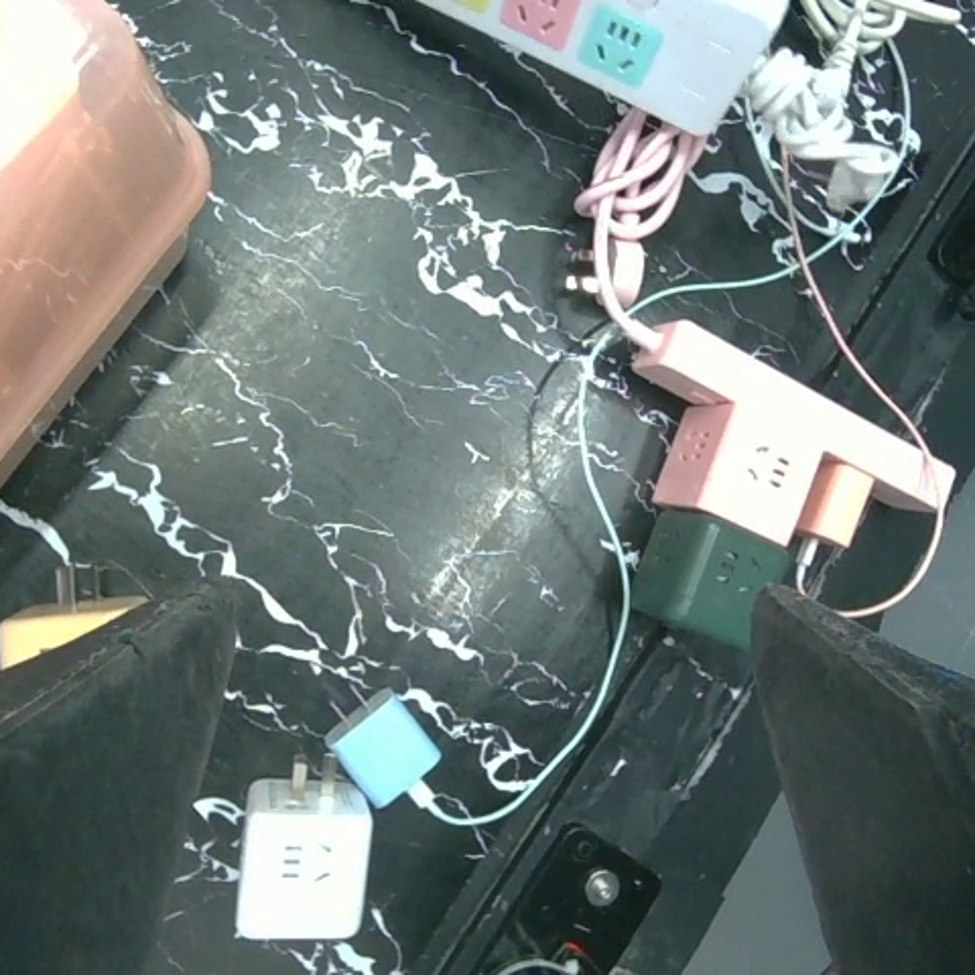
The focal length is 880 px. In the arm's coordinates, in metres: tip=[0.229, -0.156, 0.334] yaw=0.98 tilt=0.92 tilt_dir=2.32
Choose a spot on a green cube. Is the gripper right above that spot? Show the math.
Green cube: at (705, 569)
Going straight down, the gripper lands at: (317, 536)
Gap right in the image ≈ 0.184 m
Gap up in the image ≈ -0.015 m
Image right, in the arm's axes = (cos(yaw), sin(yaw)) = (cos(0.98), sin(0.98)) = (0.557, 0.830)
Image up, in the arm's axes = (-sin(yaw), cos(yaw)) = (-0.830, 0.557)
Move = gap right × image right + gap up × image up = 0.184 × (0.557, 0.830) + (-0.015) × (-0.830, 0.557) = (0.115, 0.144) m
Target = tip + move = (0.229, -0.156) + (0.115, 0.144) = (0.344, -0.012) m
Distance to move = √(0.115² + 0.144²) = 0.184 m
Lined up (within 0.02 m)? 0.184 ≥ 0.02, so no
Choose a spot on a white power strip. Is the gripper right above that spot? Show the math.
White power strip: at (671, 51)
Going straight down, the gripper lands at: (317, 536)
Gap right in the image ≈ 0.154 m
Gap up in the image ≈ 0.231 m
Image right, in the arm's axes = (cos(yaw), sin(yaw)) = (cos(0.98), sin(0.98)) = (0.557, 0.830)
Image up, in the arm's axes = (-sin(yaw), cos(yaw)) = (-0.830, 0.557)
Move = gap right × image right + gap up × image up = 0.154 × (0.557, 0.830) + 0.231 × (-0.830, 0.557) = (-0.106, 0.256) m
Target = tip + move = (0.229, -0.156) + (-0.106, 0.256) = (0.123, 0.100) m
Distance to move = √((-0.106)² + 0.256²) = 0.277 m
Lined up (within 0.02 m)? 0.277 ≥ 0.02, so no
